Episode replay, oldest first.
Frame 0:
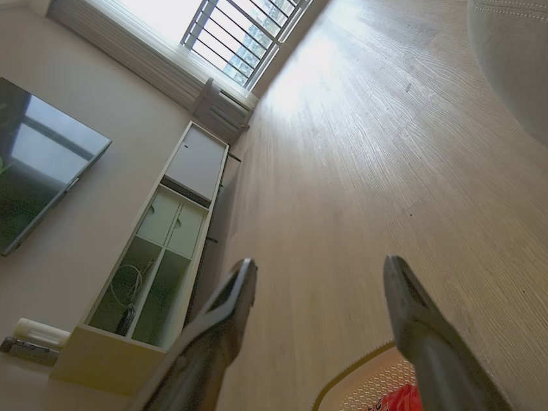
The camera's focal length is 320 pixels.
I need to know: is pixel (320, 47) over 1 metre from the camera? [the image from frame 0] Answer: Yes.
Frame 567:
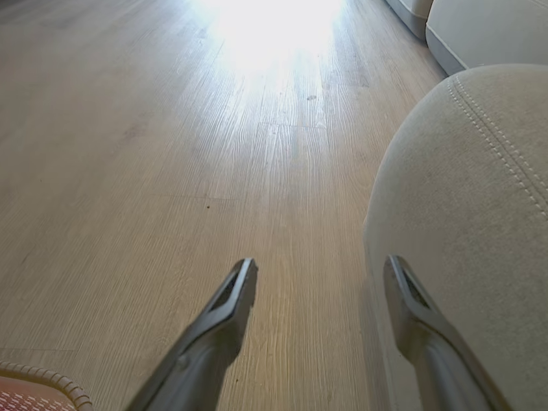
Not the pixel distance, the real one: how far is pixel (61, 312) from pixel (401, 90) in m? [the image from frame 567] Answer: 1.04
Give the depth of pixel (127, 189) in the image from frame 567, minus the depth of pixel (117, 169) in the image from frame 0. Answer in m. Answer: -1.82
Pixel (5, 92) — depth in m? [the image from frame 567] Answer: 0.94
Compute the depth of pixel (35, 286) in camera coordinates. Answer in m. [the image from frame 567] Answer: 0.51
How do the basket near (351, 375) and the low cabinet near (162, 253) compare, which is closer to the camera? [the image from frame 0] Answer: basket
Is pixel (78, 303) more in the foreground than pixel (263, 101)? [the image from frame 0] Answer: Yes.
